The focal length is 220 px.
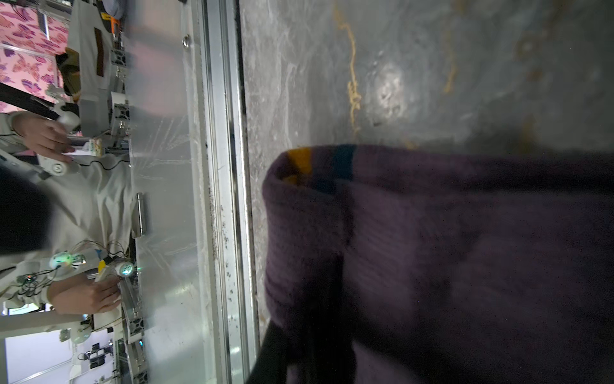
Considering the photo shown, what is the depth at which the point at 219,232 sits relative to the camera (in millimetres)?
170

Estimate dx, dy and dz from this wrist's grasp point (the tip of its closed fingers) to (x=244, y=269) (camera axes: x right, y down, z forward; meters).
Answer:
(-0.033, 0.001, 0.049)

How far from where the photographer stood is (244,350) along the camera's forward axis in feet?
0.498

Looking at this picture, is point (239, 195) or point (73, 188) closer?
point (239, 195)

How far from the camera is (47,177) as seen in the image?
630 millimetres

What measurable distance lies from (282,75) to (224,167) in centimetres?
7.7

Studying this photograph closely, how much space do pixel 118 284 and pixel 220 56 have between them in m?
0.789

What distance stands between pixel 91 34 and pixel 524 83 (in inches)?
46.29

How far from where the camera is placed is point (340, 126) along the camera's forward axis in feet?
0.273

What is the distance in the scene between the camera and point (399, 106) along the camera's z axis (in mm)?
67

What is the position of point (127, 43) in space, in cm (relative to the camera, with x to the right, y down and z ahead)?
(-37.1, -29.5, 47.1)

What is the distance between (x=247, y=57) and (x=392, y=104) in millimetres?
98

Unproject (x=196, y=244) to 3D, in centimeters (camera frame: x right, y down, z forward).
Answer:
(-9.3, 5.0, 20.1)

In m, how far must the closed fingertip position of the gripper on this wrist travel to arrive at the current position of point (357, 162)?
0.066

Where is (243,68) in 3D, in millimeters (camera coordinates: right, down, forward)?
(-33, -69, 134)

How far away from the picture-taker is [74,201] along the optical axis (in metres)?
0.699

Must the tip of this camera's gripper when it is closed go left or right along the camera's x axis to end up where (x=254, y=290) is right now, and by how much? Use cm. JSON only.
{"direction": "left", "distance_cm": 2.6}

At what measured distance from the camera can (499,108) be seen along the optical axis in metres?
0.050

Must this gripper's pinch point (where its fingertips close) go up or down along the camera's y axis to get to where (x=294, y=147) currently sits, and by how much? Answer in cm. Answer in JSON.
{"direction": "up", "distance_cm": 6.8}

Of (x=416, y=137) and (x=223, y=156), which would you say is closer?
(x=416, y=137)

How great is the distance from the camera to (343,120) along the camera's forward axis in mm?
82

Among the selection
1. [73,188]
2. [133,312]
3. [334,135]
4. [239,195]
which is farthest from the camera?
[73,188]

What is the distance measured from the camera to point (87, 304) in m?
0.619

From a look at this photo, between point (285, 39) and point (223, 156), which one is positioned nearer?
point (285, 39)

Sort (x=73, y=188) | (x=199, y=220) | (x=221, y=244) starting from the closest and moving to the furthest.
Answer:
(x=221, y=244), (x=199, y=220), (x=73, y=188)

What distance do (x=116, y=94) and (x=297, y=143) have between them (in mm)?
671

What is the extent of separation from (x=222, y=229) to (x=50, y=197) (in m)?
0.859
